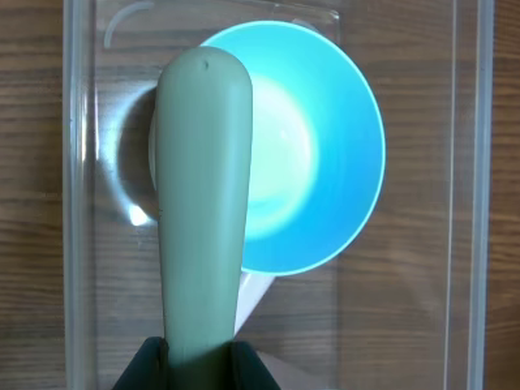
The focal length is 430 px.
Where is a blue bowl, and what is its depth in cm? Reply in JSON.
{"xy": [318, 166], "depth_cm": 24.8}
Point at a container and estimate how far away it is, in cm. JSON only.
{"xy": [364, 328], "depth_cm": 27.7}
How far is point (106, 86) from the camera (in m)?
0.240
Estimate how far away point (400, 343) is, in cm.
24.2
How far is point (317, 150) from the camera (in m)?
0.248
